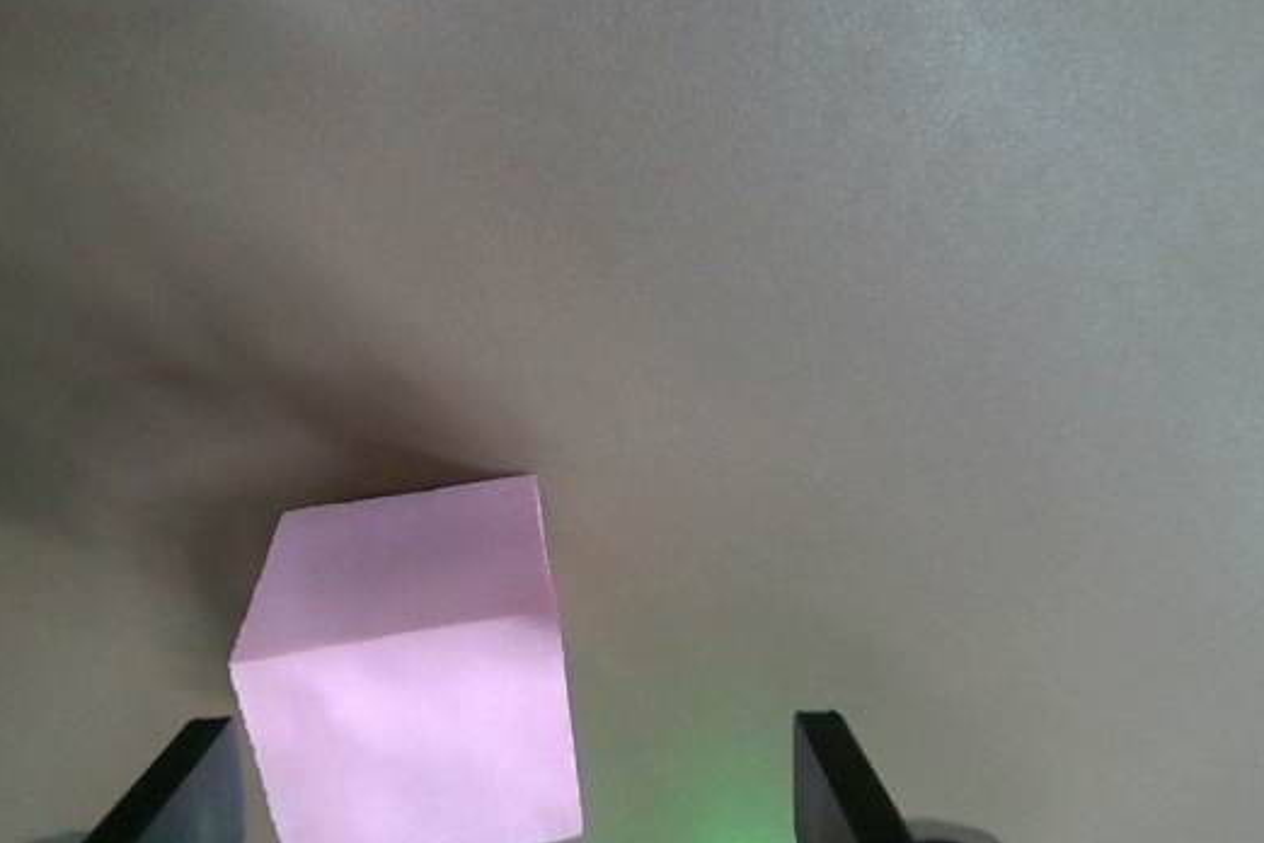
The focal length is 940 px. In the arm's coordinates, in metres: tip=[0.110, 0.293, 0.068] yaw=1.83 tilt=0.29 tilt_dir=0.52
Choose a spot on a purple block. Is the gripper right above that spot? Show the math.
Purple block: at (395, 660)
Where the gripper would land: (517, 661)
Offset right in the image ≈ -0.023 m
Offset up in the image ≈ 0.003 m
Image right, in the arm's axes = (cos(yaw), sin(yaw)) = (cos(1.83), sin(1.83)) = (-0.256, 0.967)
Image up, in the arm's axes = (-sin(yaw), cos(yaw)) = (-0.967, -0.256)
Move = offset right × image right + offset up × image up = -0.023 × (-0.256, 0.967) + 0.003 × (-0.967, -0.256) = (0.003, -0.023) m
Goal = tip + move = (0.110, 0.293) + (0.003, -0.023) = (0.113, 0.270) m
Distance to move = √(0.003² + (-0.023)²) = 0.023 m
Lined up (within 0.02 m)? 0.023 ≥ 0.02, so no
